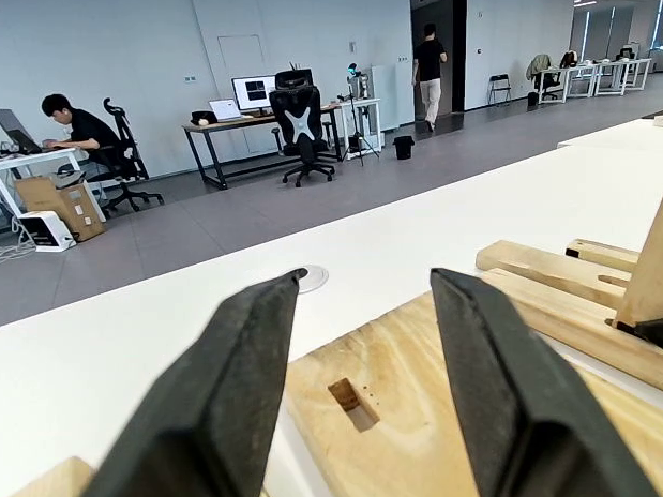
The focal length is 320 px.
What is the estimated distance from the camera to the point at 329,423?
6.53 inches

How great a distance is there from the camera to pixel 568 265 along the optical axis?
0.279m

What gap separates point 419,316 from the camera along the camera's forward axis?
22.9cm

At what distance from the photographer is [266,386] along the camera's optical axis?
72 millimetres

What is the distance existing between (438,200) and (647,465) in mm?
453

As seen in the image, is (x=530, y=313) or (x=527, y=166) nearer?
(x=530, y=313)

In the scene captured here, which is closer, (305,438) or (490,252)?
(305,438)

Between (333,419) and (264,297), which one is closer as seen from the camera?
(264,297)

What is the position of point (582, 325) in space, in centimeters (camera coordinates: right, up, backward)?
(17.2, -5.3, -21.1)

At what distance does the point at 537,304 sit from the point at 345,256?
0.737ft

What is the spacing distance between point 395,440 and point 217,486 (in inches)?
4.75

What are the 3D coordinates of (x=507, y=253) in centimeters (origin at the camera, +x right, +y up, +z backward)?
(17.7, -0.5, -31.9)

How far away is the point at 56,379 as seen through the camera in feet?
0.913

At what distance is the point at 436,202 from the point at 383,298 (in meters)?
0.282

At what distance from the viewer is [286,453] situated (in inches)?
7.14

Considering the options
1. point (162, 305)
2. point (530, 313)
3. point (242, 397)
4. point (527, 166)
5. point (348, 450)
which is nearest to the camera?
point (242, 397)

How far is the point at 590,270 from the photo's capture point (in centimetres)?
26.7

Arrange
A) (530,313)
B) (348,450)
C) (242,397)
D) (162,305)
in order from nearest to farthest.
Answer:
1. (242,397)
2. (348,450)
3. (530,313)
4. (162,305)

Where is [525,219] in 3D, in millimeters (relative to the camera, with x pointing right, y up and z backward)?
(267, 40, -438)

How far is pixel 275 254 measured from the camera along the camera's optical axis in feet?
1.456

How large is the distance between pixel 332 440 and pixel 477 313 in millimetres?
127

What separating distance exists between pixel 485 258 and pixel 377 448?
23.7 centimetres

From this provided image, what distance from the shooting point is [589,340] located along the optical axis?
208 millimetres
